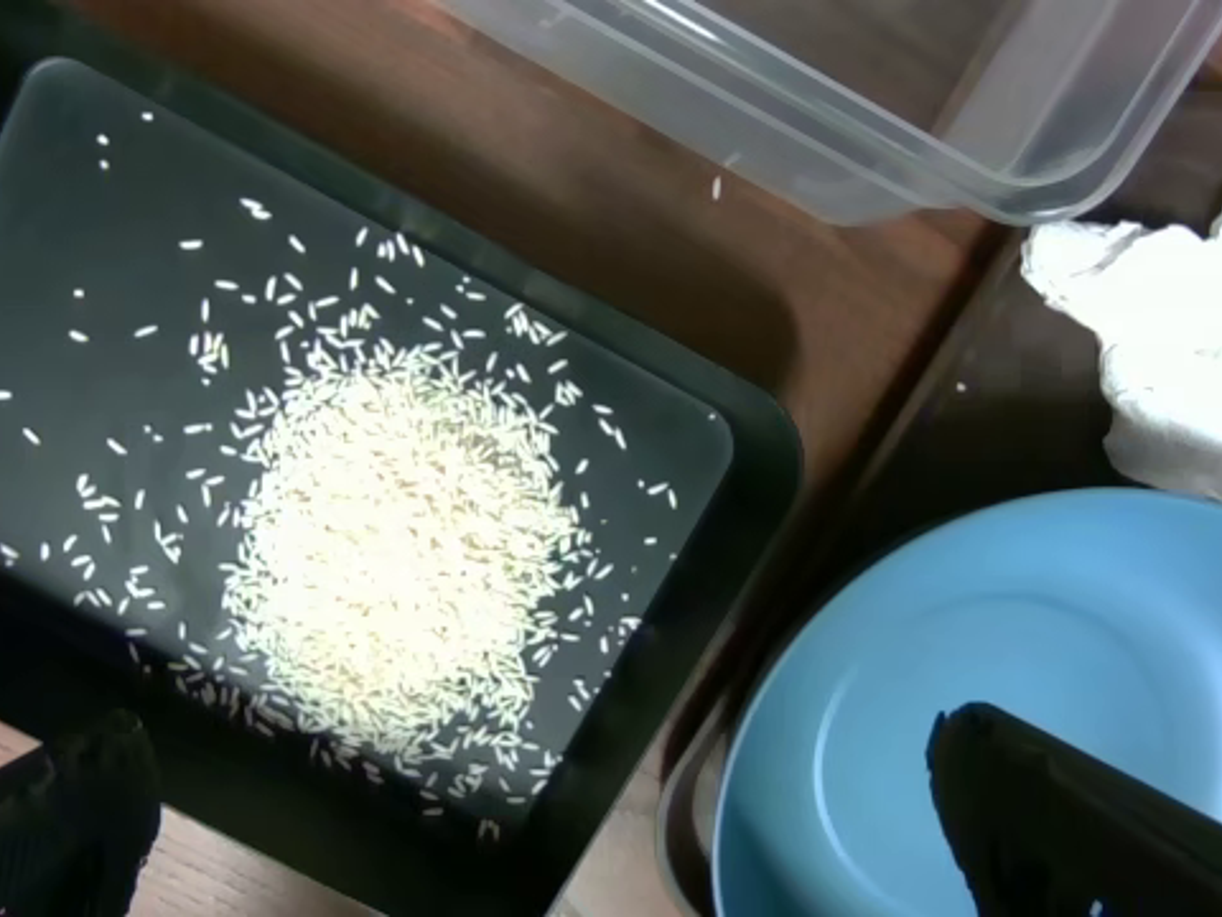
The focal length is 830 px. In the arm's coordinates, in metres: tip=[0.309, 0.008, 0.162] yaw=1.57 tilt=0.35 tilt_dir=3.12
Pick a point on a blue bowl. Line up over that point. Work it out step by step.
Blue bowl: at (1123, 612)
Going straight down, the gripper lands at: (532, 508)
Error right in the image: about 0.186 m
Error up in the image: about -0.031 m
Image right, in the arm's axes = (cos(yaw), sin(yaw)) = (cos(1.57), sin(1.57)) = (0.001, 1.000)
Image up, in the arm's axes = (-sin(yaw), cos(yaw)) = (-1.000, 0.001)
Move = error right * image right + error up * image up = 0.186 * (0.001, 1.000) + (-0.031) * (-1.000, 0.001) = (0.031, 0.186) m
Target = tip + move = (0.309, 0.008) + (0.031, 0.186) = (0.340, 0.194) m
Distance to move = sqrt(0.031^2 + 0.186^2) = 0.189 m
Lined up before the move (within 0.02 m)? 0.189 >= 0.02, so no
